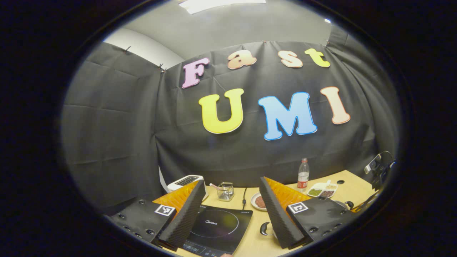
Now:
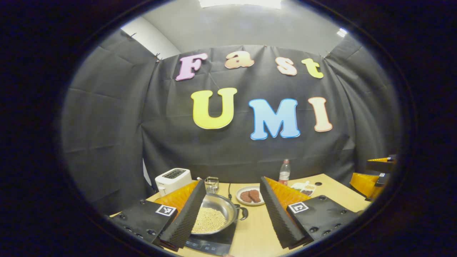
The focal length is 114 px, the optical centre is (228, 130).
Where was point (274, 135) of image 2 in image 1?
[289, 133]
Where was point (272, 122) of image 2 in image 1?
[285, 120]
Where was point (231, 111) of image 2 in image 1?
[240, 112]
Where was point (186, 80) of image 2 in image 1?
[192, 86]
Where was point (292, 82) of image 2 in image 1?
[300, 75]
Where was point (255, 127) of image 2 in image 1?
[268, 127]
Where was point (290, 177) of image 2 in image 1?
[309, 178]
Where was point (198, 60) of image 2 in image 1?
[201, 65]
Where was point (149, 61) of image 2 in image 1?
[154, 72]
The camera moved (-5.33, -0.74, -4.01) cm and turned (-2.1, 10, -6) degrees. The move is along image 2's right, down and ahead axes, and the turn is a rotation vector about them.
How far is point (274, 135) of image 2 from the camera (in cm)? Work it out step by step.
Match in image 1: (289, 133)
Lens distortion: too large to triangulate
Depth by eye: about 76.3 cm
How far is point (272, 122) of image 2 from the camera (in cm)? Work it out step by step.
Match in image 1: (285, 120)
Lens distortion: too large to triangulate
Depth by eye: about 77.0 cm
